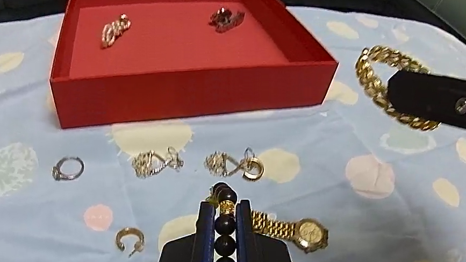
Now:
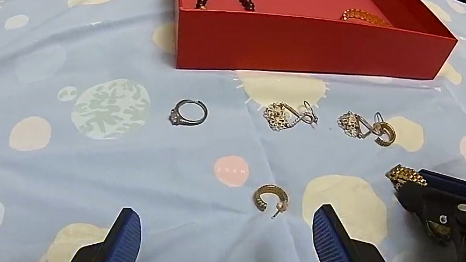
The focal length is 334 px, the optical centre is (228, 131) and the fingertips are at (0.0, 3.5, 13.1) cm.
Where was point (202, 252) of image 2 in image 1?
out of view
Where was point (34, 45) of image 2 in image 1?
out of view
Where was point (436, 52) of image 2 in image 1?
[317, 78]
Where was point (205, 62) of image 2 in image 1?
[84, 121]
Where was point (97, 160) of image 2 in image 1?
out of view
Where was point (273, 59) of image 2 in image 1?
[147, 110]
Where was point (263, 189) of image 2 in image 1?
[123, 232]
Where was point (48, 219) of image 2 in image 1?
out of view
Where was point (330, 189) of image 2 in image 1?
[187, 227]
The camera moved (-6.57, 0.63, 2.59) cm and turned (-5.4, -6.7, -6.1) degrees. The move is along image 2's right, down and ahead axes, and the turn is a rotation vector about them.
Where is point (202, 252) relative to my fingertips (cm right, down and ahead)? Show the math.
Match in image 1: out of view, so can't triangulate
Estimated depth ≈ 15.2 cm
Right of the camera ≈ -1.2 cm
Down from the camera ≈ 5.8 cm
Offset = (right, down, depth) - fingertips = (-1.2, 5.8, 15.2) - (0.0, 3.5, 13.1) = (-1.2, 2.3, 2.1) cm
Would the fingertips close on that exact spot? no
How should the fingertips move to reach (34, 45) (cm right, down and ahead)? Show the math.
Match in image 1: out of view, so can't triangulate
Estimated depth ≈ 23.0 cm
Right of the camera ≈ -15.6 cm
Down from the camera ≈ -6.8 cm
Offset = (right, down, depth) - fingertips = (-15.6, -6.8, 23.0) - (0.0, 3.5, 13.1) = (-15.6, -10.3, 9.9) cm
Would the fingertips close on that exact spot? no
